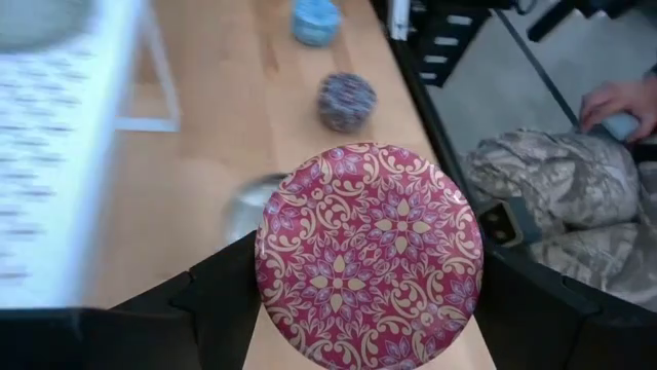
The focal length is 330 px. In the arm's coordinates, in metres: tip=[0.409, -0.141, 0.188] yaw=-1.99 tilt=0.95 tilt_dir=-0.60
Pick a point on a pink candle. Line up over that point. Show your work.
Pink candle: pixel (368, 255)
Spot straight below the gripper: (362, 246)
Gap right in the image ≈ -0.006 m
Gap up in the image ≈ -0.011 m
Image right, in the arm's axes = (cos(yaw), sin(yaw)) = (cos(-1.99), sin(-1.99)) = (-0.407, -0.913)
Image up, in the arm's axes = (-sin(yaw), cos(yaw)) = (0.913, -0.407)
Move = gap right × image right + gap up × image up = -0.006 × (-0.407, -0.913) + (-0.011) × (0.913, -0.407) = (-0.008, 0.010) m
New position = tip + move = (0.409, -0.141) + (-0.008, 0.010) = (0.401, -0.131) m
Distance to move = √((-0.008)² + 0.010²) = 0.013 m
Lined up already (within 0.02 m)? 0.013 < 0.02, so yes
